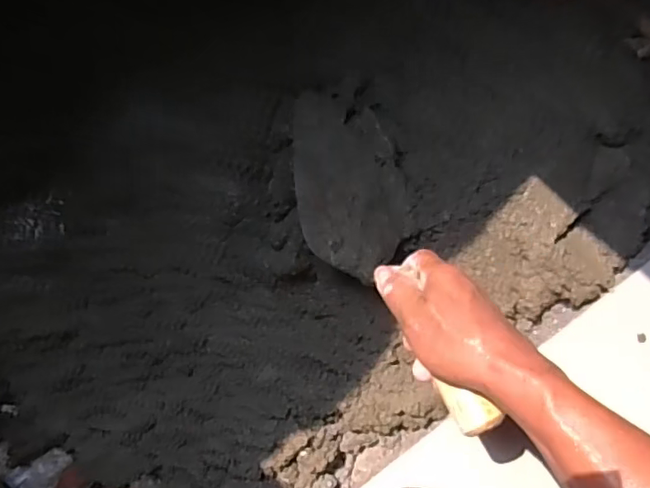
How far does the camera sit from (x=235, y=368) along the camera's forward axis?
48.2 cm

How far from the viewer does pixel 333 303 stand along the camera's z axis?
49.1 centimetres

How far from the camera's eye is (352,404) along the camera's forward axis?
488 mm

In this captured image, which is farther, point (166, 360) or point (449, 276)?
point (166, 360)

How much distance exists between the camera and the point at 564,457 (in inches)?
11.17

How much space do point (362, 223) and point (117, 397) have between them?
24.7 cm

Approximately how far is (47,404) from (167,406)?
0.090 meters

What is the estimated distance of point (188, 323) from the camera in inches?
19.12

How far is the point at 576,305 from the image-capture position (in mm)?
504

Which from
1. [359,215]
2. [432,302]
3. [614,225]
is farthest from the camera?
[614,225]

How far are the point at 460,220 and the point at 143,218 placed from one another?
10.80 inches

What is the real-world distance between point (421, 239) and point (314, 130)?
131mm

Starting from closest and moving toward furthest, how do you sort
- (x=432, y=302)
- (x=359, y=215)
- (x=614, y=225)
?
(x=432, y=302)
(x=359, y=215)
(x=614, y=225)

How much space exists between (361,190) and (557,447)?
26.3 centimetres

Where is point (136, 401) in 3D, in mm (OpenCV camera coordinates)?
(-155, 131, 474)

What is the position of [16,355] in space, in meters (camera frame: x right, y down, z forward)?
(-0.243, 0.089, 0.467)

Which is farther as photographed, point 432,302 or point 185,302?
point 185,302

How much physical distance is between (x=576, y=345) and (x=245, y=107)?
0.367 meters

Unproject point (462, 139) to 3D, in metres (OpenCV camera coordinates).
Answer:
(0.127, -0.095, 0.511)

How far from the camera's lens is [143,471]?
0.462 m

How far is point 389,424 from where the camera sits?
19.08 inches

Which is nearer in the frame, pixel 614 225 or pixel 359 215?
pixel 359 215

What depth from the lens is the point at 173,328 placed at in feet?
1.592
